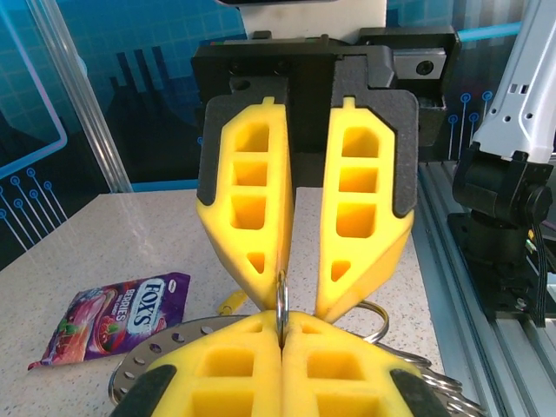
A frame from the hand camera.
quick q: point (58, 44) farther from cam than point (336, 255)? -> yes
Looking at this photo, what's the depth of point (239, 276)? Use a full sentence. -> The z-distance from the camera to point (239, 276) is 3.8 inches.
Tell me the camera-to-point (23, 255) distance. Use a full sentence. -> The estimated depth of point (23, 255) from the camera is 24.9 inches.
